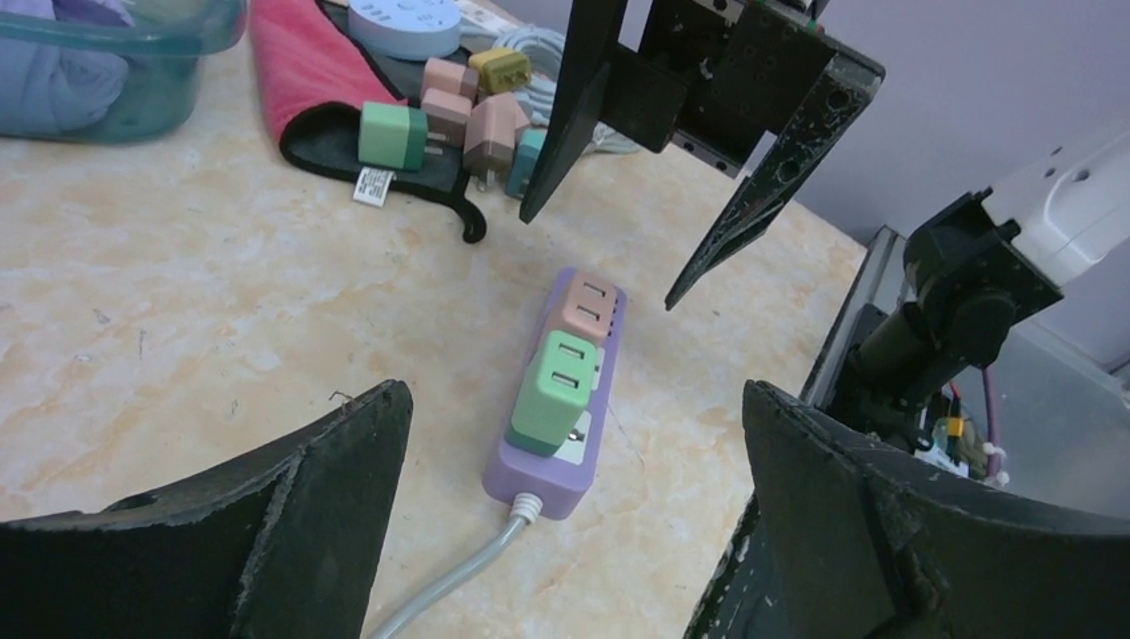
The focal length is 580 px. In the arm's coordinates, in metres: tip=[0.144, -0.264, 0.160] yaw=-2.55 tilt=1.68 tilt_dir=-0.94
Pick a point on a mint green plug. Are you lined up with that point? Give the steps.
Mint green plug: at (555, 392)
Where the gripper would land if lowered vertically: (458, 606)
Gap right in the picture ≈ 0.016 m
Gap up in the picture ≈ 0.063 m
Picture right, in the arm's axes = (cos(yaw), sin(yaw)) = (cos(-2.55), sin(-2.55)) = (-0.830, -0.558)
Picture up, in the arm's axes = (-sin(yaw), cos(yaw)) = (0.558, -0.830)
Move = gap right × picture right + gap up × picture up = 0.016 × (-0.830, -0.558) + 0.063 × (0.558, -0.830) = (0.022, -0.061) m
Target = tip + move = (0.144, -0.264) + (0.022, -0.061) = (0.166, -0.325) m
Distance to move = √(0.022² + (-0.061)²) = 0.065 m
Lined up (within 0.02 m)? 0.065 ≥ 0.02, so no
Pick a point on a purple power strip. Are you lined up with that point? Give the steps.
Purple power strip: at (551, 478)
Where the gripper would land if lowered vertically: (458, 606)
Gap right in the picture ≈ 0.030 m
Gap up in the picture ≈ 0.050 m
Picture right, in the arm's axes = (cos(yaw), sin(yaw)) = (cos(-2.55), sin(-2.55)) = (-0.830, -0.558)
Picture up, in the arm's axes = (-sin(yaw), cos(yaw)) = (0.558, -0.830)
Move = gap right × picture right + gap up × picture up = 0.030 × (-0.830, -0.558) + 0.050 × (0.558, -0.830) = (0.003, -0.058) m
Target = tip + move = (0.144, -0.264) + (0.003, -0.058) = (0.147, -0.322) m
Distance to move = √(0.003² + (-0.058)²) = 0.058 m
Lined up (within 0.02 m)? 0.058 ≥ 0.02, so no
